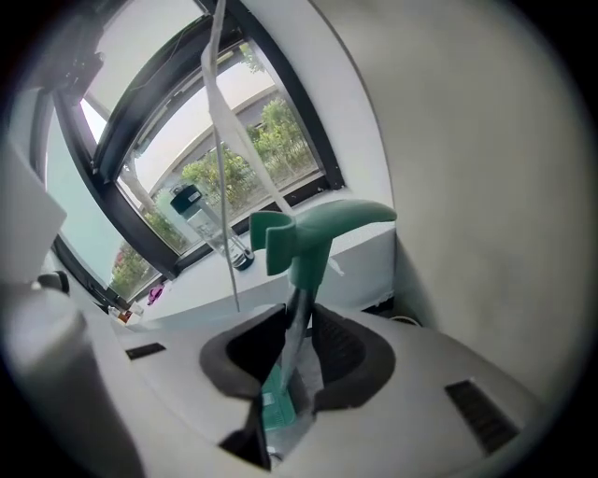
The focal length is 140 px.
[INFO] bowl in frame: No
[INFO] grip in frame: Yes
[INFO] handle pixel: (291, 335)
